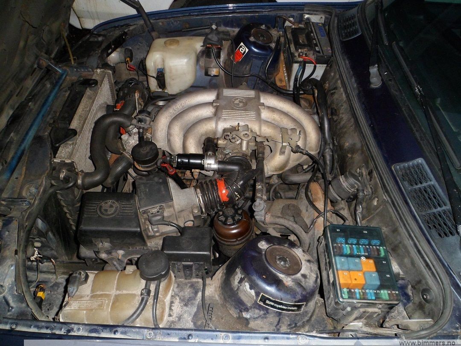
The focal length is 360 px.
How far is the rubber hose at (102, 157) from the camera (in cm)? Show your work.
Edge pixels: (118, 112), (84, 190)
Physical size ≈ 25.8 cm
Apparent size = √((118 − 84)² + (190 − 112)²) = 85 px
Distance from the camera = focal length × physical size / apparent size = 360 × 25.8 / 85 = 109.3 cm
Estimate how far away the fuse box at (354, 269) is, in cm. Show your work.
Edge pixels: (344, 224), (344, 325)
Physical size ≈ 24.1 cm
Apparent size = 325 − 224 = 101 px
Distance from the camera = focal length × physical size / apparent size = 360 × 24.1 / 101 = 85.9 cm
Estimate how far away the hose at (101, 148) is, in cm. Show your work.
Edge pixels: (118, 112), (84, 190)
Physical size ≈ 25.8 cm
Apparent size = √((118 − 84)² + (190 − 112)²) = 85 px
Distance from the camera = focal length × physical size / apparent size = 360 × 25.8 / 85 = 109.3 cm
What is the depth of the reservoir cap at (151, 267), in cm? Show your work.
Edge pixels: (137, 266), (170, 266)
Physical size ≈ 7.7 cm
Apparent size = 170 − 137 = 33 px
Distance from the camera = focal length × physical size / apparent size = 360 × 7.7 / 33 = 84.0 cm
